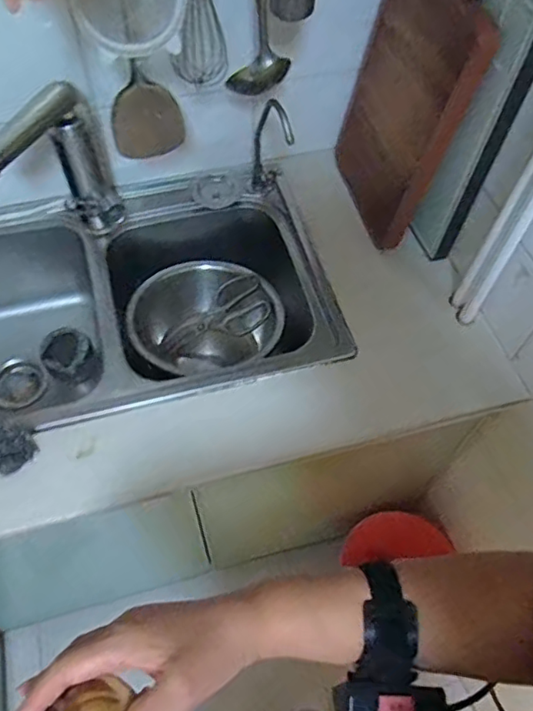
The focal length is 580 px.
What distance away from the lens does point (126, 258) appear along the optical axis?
0.991 metres

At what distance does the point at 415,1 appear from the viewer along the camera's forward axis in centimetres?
74.9

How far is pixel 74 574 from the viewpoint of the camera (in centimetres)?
134.9

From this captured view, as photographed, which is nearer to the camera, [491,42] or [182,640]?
[182,640]

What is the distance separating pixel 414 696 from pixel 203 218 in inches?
30.51

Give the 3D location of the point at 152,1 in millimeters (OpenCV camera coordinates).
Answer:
(-128, -396, 643)

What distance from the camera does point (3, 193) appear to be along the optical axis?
88.2cm

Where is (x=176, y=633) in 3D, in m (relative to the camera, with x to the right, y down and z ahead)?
(-0.056, 0.171, 0.356)

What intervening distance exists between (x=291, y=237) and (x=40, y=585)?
0.973 m

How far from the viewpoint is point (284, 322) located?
952mm

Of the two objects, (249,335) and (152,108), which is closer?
(152,108)

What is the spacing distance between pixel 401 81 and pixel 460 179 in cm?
15.8

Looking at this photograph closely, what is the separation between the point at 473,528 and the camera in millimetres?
949

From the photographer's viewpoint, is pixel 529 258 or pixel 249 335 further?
pixel 249 335

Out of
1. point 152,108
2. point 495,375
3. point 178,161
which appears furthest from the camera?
point 178,161

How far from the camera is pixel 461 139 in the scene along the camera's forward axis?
770mm

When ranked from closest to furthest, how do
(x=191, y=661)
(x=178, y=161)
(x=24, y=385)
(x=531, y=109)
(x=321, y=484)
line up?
(x=191, y=661) < (x=531, y=109) < (x=178, y=161) < (x=24, y=385) < (x=321, y=484)

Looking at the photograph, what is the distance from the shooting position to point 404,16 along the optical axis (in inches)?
30.26

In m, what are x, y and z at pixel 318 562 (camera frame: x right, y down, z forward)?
(0.116, 0.465, 1.302)

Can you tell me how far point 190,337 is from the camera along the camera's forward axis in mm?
985

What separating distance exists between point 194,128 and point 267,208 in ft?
0.550

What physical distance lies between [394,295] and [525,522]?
386mm

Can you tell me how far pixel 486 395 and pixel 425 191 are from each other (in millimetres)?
311
